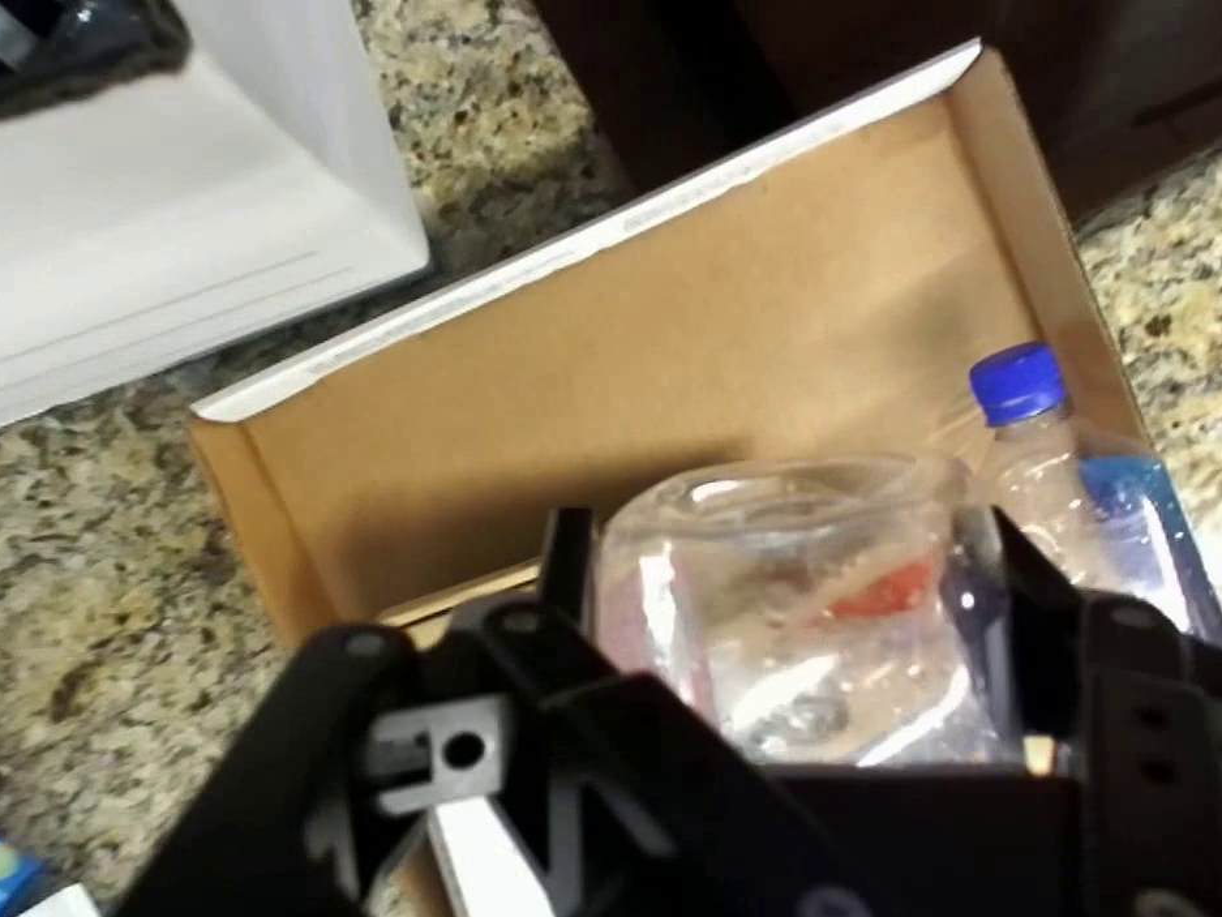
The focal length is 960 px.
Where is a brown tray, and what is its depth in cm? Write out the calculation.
Location: (573, 380)
Opposite edges: (249, 571), (1068, 240)
Span in the image = sqrt((1068 - 249)**2 + (571 - 240)**2) = 883 px
Real span ~ 32.8 cm
Depth = focal length * real span / span in the image = 960 * 32.8 / 883 = 35.7 cm
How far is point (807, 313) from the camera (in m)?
0.39
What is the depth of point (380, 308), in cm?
38.6
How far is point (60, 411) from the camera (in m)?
0.39
